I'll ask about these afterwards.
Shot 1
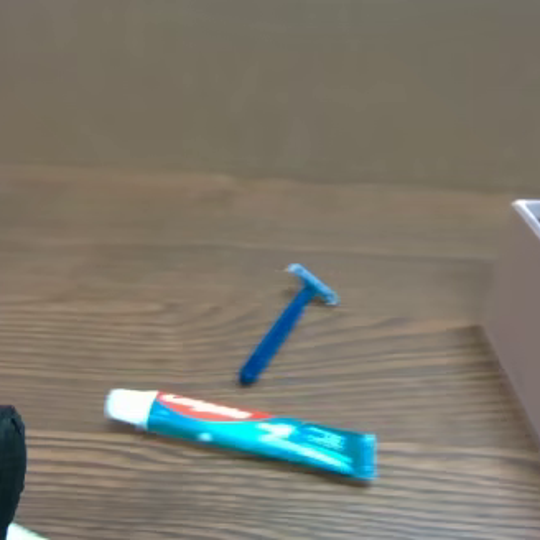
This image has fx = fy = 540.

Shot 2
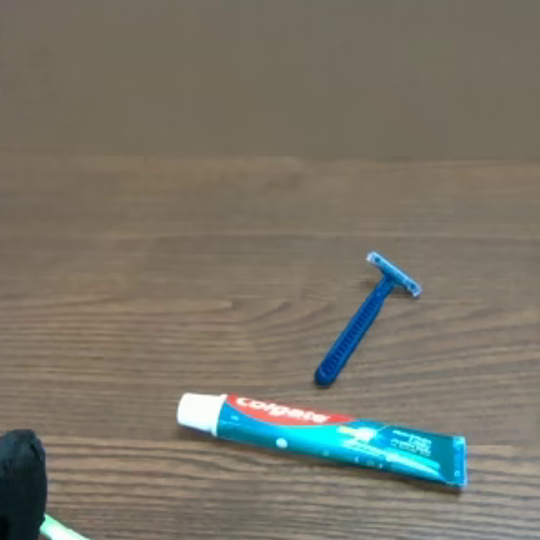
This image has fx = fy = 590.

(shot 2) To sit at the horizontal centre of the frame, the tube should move left.
